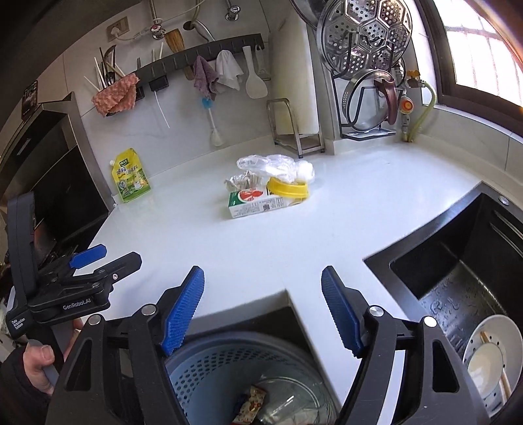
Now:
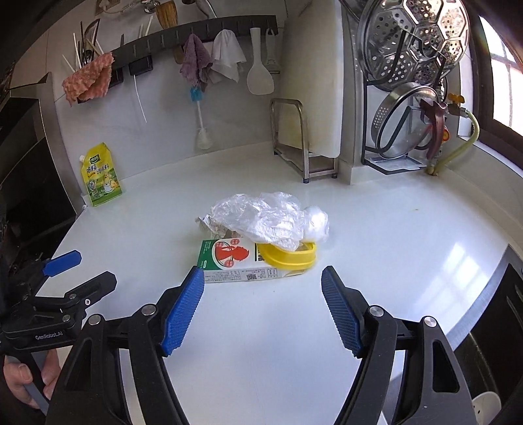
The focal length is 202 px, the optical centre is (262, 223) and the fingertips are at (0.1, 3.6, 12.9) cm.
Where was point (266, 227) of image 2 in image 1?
[271, 167]
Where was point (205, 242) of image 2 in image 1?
[232, 193]
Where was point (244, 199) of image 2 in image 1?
[256, 157]
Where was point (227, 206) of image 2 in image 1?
[246, 160]
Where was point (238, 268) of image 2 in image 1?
[257, 200]
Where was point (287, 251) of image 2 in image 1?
[287, 184]
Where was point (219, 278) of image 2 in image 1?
[244, 211]
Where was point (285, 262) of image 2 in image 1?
[287, 192]
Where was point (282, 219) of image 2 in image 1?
[281, 164]
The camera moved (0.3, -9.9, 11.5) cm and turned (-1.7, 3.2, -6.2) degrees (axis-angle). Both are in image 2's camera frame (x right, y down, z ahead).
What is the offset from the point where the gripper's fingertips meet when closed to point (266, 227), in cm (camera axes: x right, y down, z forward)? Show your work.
Match in image 1: (271, 167)
Lens distortion: small
Corrected for the turn = (271, 167) rotated by (1.7, -3.2, 6.2) degrees = (266, 161)
Parallax in y = 161 - 227 = -66 px
Pixels from centre = 161 - 223 = -62 px
Depth = (focal length * move down - pixels from centre * move ahead) / parallax = (202 * (-9.9) - (-62) * 11.5) / (-66) = (-1999.8 - (-713)) / (-66) = -1286.8 / (-66) = 19.5 cm
Right of the camera = (x - centre x) * depth / focal length = (266 - 262) * 19.5 / 202 = 0.4 cm
Down from the camera = (y - centre y) * depth / focal length = (227 - 223) * 19.5 / 202 = 0.4 cm
From the fingertips = (right, down, depth) - fingertips = (0.4, 0.4, 19.5) - (0.1, 3.6, 12.9) = (0.3, -3.2, 6.6) cm
If I closed now, would that point be between the fingertips? no
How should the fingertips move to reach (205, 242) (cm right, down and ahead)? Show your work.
Match in image 1: (232, 193)
Lens distortion: small
Corrected for the turn = (232, 193) rotated by (1.7, -3.2, 6.2) degrees = (224, 183)
Parallax in y = 183 - 242 = -59 px
Pixels from centre = 183 - 223 = -40 px
Depth = (focal length * move down - pixels from centre * move ahead) / parallax = (202 * (-9.9) - (-40) * 11.5) / (-59) = (-1999.8 - (-460)) / (-59) = -1539.8 / (-59) = 26.1 cm
Right of the camera ≈ -7.6 cm
Down from the camera ≈ 2.6 cm
From the fingertips = (right, down, depth) - fingertips = (-7.6, 2.6, 26.1) - (0.1, 3.6, 12.9) = (-7.7, -1.0, 13.2) cm
If I closed now, would that point be between the fingertips? no
